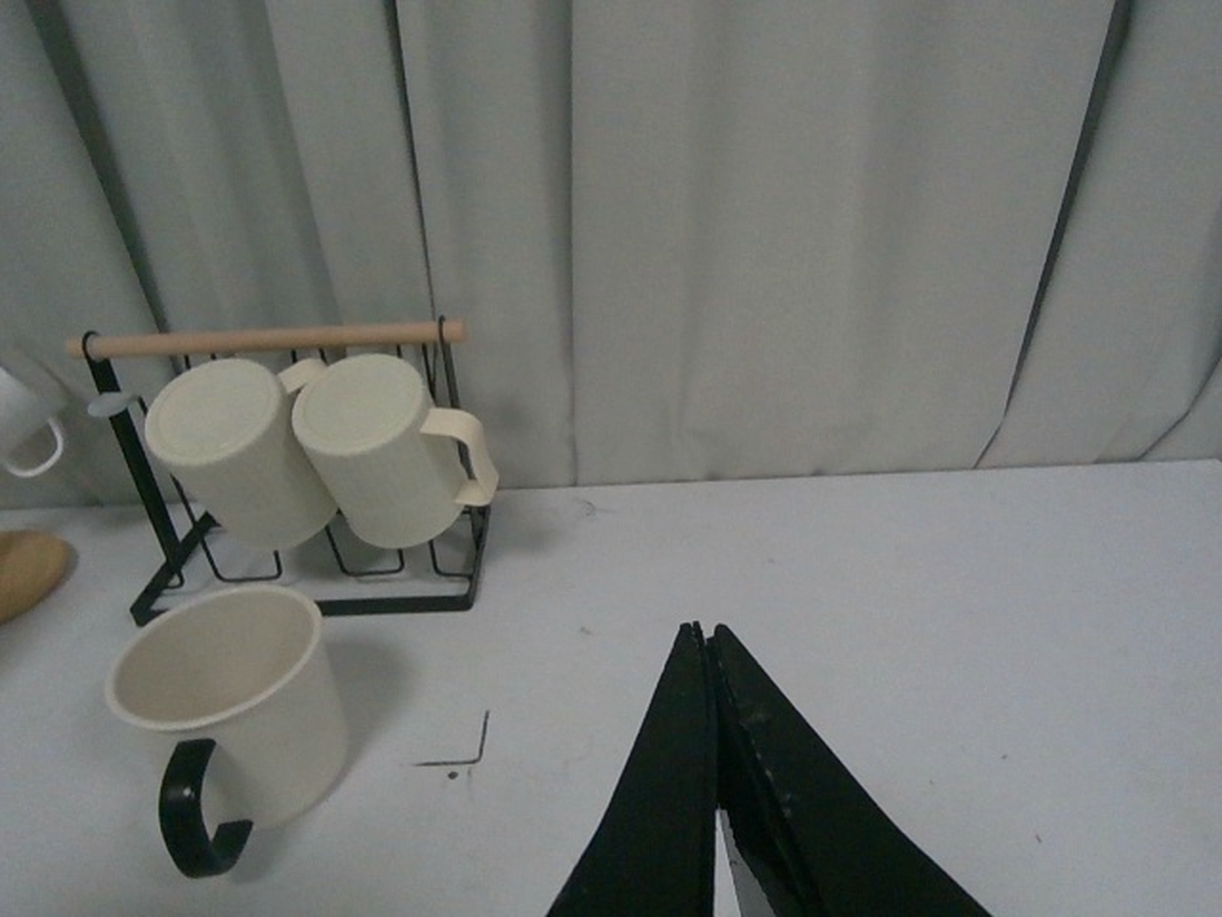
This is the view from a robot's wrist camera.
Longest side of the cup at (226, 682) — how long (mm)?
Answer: 118
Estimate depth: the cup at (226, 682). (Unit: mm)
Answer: 401
